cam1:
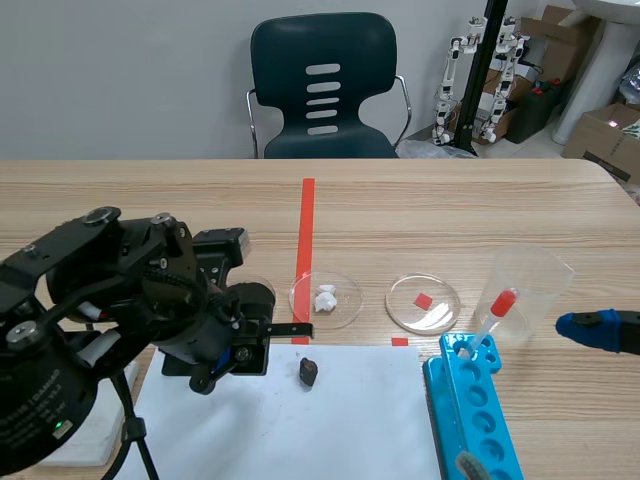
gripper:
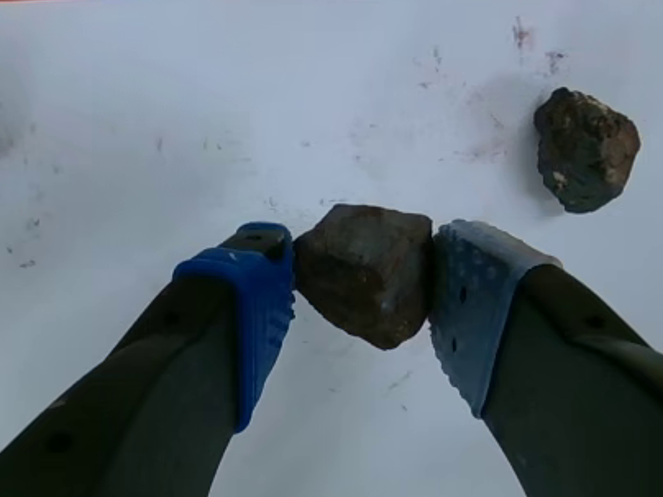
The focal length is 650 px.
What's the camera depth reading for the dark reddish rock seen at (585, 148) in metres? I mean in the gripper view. 0.134
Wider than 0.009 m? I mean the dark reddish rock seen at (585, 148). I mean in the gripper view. yes
